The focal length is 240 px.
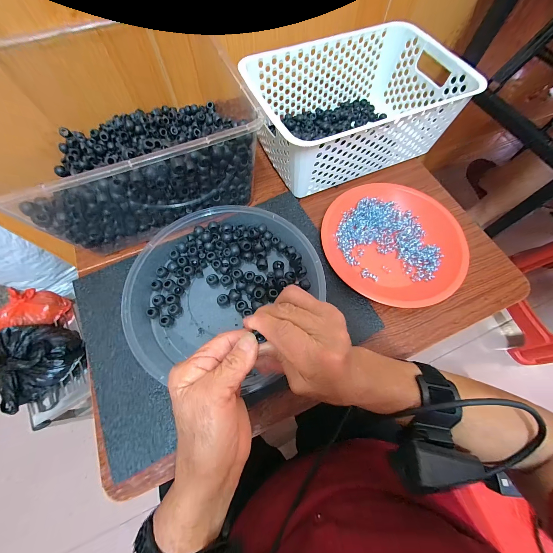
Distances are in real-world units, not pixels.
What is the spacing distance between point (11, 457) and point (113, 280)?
3.265 feet

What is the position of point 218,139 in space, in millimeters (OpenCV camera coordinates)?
(-60, -143, 251)

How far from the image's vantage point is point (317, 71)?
410 millimetres

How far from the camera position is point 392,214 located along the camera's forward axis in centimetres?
36.8

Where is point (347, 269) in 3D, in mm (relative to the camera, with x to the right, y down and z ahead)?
(98, -9, 335)

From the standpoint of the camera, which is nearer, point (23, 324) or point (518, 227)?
point (23, 324)

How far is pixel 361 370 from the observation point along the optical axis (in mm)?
215

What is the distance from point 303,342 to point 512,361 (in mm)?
988

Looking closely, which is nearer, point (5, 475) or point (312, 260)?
point (312, 260)

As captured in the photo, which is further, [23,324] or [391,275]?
[23,324]

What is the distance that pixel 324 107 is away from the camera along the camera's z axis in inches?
18.23

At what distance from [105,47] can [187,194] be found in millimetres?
289

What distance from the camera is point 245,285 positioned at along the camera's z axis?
31.2 centimetres

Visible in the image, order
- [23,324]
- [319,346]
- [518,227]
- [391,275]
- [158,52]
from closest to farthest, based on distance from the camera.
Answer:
1. [319,346]
2. [391,275]
3. [158,52]
4. [23,324]
5. [518,227]

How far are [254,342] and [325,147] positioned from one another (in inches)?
10.08

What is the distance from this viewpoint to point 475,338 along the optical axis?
831mm

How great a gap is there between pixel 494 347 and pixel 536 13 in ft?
2.825

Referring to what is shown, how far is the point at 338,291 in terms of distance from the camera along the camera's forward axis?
0.323 m

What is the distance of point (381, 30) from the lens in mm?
396

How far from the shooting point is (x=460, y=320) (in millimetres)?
320

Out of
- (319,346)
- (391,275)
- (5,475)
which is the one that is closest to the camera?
(319,346)

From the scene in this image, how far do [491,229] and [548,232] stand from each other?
62.1cm

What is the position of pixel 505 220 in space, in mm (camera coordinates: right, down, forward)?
(583, -143, 613)
